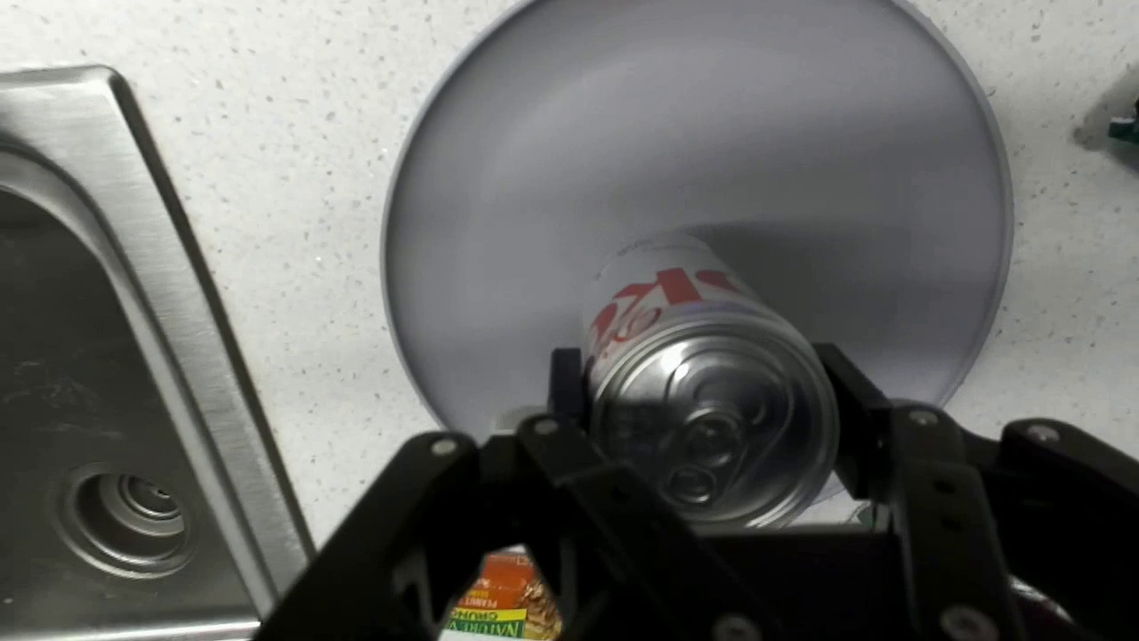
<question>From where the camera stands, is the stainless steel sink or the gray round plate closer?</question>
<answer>The gray round plate</answer>
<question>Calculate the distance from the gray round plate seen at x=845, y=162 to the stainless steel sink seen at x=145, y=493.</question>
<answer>Roughly 0.400m</answer>
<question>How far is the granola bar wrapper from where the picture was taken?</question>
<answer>Roughly 0.341m</answer>
